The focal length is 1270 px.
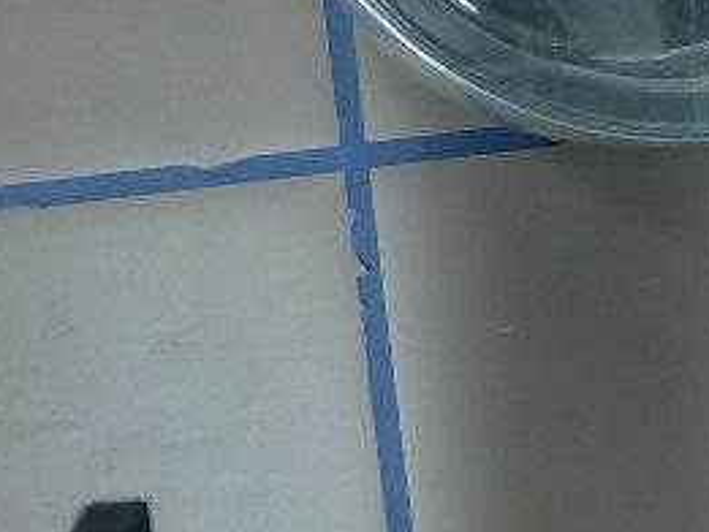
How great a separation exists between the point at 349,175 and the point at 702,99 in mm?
174

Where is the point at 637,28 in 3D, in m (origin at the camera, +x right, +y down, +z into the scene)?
(0.094, -0.079, 0.415)

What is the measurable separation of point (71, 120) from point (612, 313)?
21.9cm

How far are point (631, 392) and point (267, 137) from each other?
0.171 meters

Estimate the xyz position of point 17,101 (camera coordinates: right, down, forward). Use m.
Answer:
(-0.127, -0.063, 0.490)

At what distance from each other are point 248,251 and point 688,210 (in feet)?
0.555

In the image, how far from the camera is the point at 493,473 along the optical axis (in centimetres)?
49.8

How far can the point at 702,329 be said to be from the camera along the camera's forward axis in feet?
1.587

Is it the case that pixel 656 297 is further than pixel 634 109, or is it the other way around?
pixel 656 297

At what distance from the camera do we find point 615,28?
41.4cm

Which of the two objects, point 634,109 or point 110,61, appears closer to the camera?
point 634,109

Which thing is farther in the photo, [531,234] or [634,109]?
[531,234]

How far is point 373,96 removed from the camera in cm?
48.0

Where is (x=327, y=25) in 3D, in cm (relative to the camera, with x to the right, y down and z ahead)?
(-1.0, -9.1, 47.8)

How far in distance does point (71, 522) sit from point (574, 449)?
0.655 ft

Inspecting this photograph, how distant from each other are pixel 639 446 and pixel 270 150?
183 mm

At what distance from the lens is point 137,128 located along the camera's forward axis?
489mm

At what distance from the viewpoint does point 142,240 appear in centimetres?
49.5

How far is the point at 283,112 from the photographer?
484 mm

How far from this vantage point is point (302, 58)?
0.480 m

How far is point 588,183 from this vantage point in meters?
0.479
